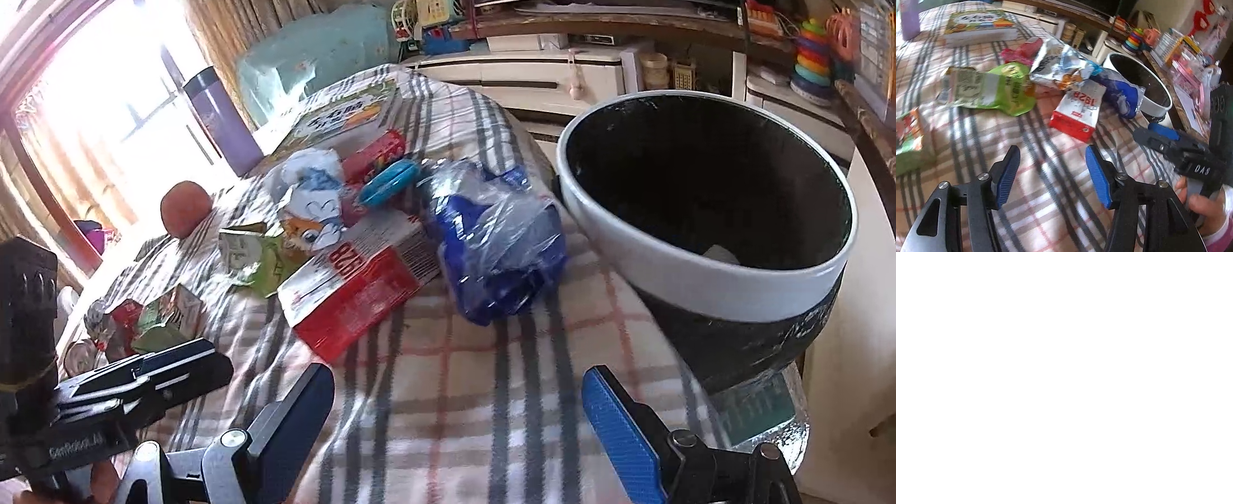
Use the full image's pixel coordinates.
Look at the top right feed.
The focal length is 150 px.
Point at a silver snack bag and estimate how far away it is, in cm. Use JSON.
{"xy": [1063, 65], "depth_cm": 15.4}
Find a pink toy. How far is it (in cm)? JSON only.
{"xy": [1024, 50], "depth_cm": 22.3}
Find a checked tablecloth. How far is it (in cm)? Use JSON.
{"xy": [993, 145], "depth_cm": 14.3}
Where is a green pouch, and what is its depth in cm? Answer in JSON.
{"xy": [989, 88], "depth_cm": 16.3}
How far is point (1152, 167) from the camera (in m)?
0.177
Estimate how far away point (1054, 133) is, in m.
0.175
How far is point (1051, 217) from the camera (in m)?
0.114
